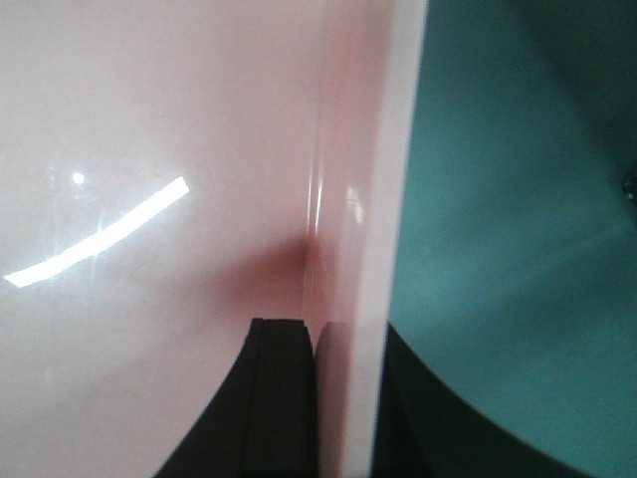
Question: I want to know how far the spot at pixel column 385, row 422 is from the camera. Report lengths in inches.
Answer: Roughly 3.0 in

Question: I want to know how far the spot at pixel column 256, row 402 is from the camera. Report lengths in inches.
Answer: Roughly 3.2 in

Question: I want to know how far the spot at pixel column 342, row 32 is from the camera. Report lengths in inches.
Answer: Roughly 5.6 in

